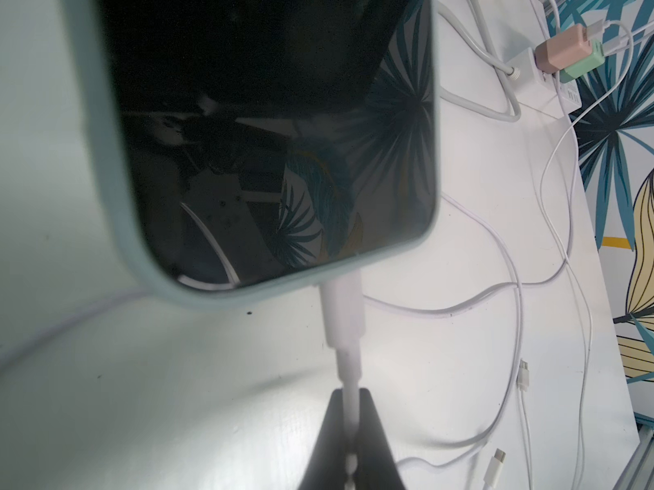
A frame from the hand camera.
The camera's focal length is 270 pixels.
<question>Along the viewing direction, how far away is the spot at (558, 286)?</question>
<answer>Approx. 0.325m</answer>
<question>Okay, how far behind the spot at (439, 416) does the spot at (511, 275) sit?</question>
<answer>Approx. 0.079m</answer>
<question>What is the Euclidean distance between the spot at (439, 416) and the spot at (254, 386)?</question>
<answer>Approx. 0.141m</answer>
<question>What's the spatial distance between the spot at (515, 432) and the spot at (469, 428)?</question>
<answer>Approx. 0.068m</answer>
<question>Report the point-to-point distance between the spot at (506, 305) and the spot at (511, 275).</question>
<answer>Approx. 0.035m</answer>
<question>Where along the depth axis is the spot at (254, 386), counting from the camera?</question>
<answer>Approx. 0.143m</answer>
